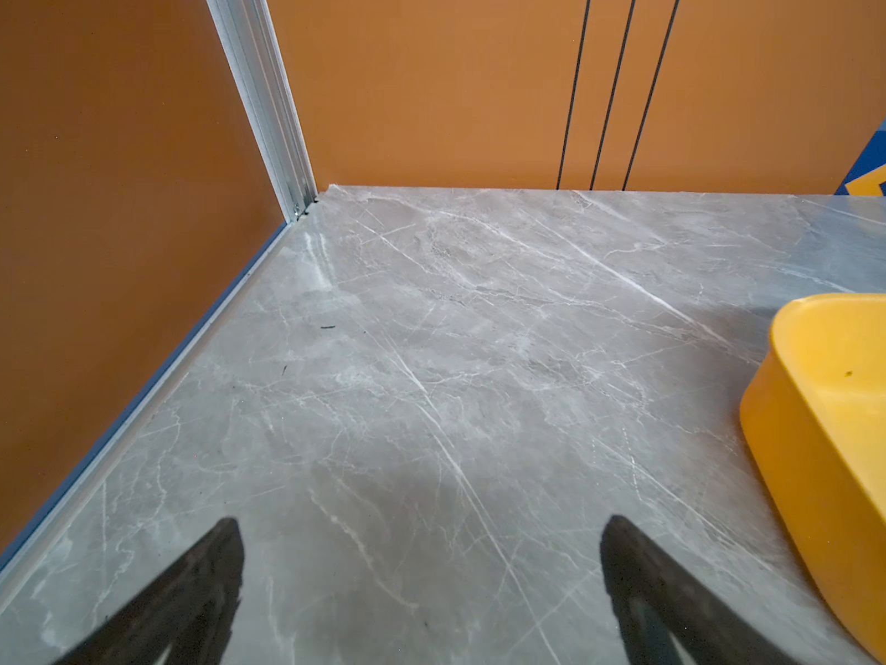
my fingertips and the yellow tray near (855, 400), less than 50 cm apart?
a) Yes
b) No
a) Yes
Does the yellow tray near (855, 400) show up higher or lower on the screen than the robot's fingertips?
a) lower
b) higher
b) higher
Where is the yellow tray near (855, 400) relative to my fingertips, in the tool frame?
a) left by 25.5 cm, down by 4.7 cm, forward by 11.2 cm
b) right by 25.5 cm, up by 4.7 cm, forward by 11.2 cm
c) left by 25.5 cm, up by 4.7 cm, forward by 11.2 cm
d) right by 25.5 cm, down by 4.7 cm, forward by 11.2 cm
d) right by 25.5 cm, down by 4.7 cm, forward by 11.2 cm
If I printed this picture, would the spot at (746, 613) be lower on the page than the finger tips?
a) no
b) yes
b) yes
